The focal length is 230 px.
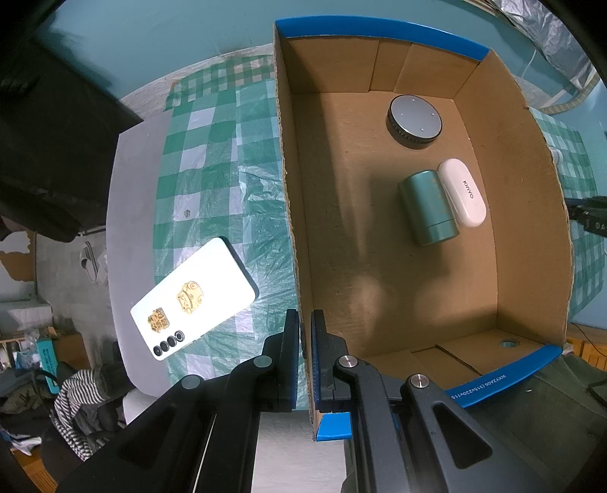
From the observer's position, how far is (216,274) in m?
0.218

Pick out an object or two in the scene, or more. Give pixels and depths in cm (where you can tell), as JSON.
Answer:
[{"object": "cardboard box", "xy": [292, 227]}, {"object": "round puck", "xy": [414, 121], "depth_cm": 18.5}, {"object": "green can", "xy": [430, 206], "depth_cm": 17.2}, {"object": "white case", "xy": [463, 191], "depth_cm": 18.1}]

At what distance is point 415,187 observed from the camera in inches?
6.92

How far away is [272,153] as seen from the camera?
224 mm

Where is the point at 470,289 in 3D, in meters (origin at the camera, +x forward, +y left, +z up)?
(0.201, -0.182, -0.037)

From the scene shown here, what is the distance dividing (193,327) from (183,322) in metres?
0.013

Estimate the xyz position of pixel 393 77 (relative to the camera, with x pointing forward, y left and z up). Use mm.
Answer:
(187, -101, 197)

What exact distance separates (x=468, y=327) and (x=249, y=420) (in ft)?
0.814

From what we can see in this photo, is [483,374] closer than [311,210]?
Yes

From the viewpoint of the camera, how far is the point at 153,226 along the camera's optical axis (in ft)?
0.758

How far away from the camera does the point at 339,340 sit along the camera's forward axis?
9.4cm

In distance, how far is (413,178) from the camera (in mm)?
175

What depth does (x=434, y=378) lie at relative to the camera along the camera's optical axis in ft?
0.465

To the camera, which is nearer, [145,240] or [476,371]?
[476,371]

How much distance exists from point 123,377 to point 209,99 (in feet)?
3.820

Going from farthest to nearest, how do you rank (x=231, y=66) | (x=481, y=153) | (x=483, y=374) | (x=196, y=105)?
(x=231, y=66), (x=196, y=105), (x=481, y=153), (x=483, y=374)

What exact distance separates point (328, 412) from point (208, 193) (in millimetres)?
228

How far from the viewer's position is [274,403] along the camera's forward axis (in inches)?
2.57
